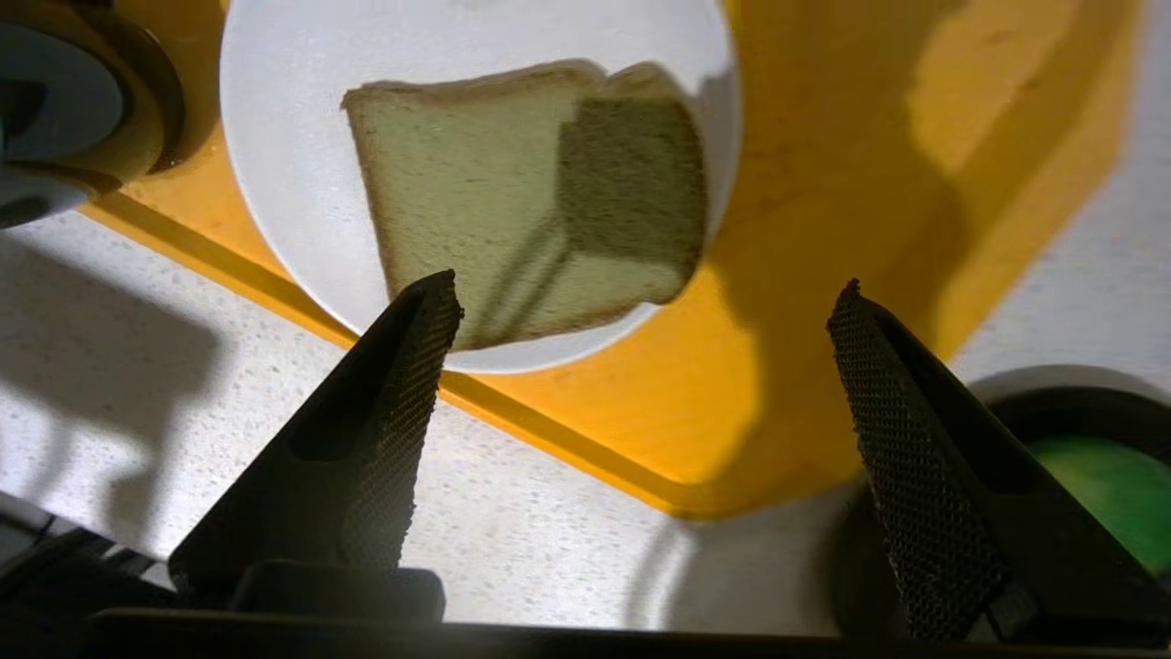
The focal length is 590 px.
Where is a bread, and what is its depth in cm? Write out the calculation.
Location: (534, 163)
Opposite edges: (375, 225), (701, 163)
Apparent size = √((701 - 375)² + (225 - 163)²) = 332 px
Real size ≈ 13.5 cm
Distance = focal length · real size / apparent size = 590 · 13.5 / 332 = 24.0 cm
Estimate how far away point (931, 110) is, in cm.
24.0
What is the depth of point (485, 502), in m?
0.31
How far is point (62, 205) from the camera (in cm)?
20.7
